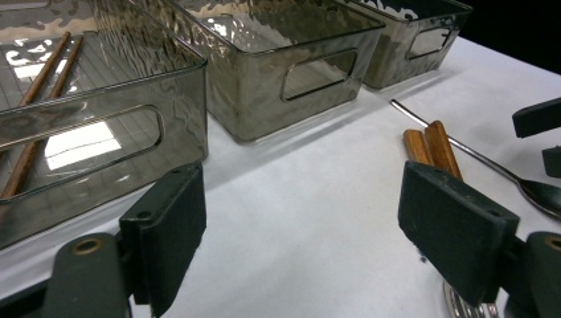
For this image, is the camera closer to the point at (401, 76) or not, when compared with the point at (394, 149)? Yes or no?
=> No
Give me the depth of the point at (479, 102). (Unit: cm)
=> 33.4cm
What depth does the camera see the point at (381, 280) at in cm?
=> 16.3cm
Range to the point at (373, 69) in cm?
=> 30.7cm
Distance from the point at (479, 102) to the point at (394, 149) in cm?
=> 16.6cm
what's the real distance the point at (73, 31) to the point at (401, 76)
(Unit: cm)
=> 37.7cm
